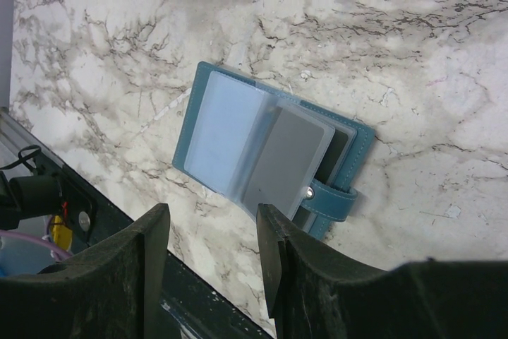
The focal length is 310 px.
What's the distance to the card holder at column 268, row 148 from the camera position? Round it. 9 inches
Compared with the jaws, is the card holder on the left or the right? right
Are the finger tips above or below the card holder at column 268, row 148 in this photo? below
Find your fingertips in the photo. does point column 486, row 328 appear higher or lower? lower
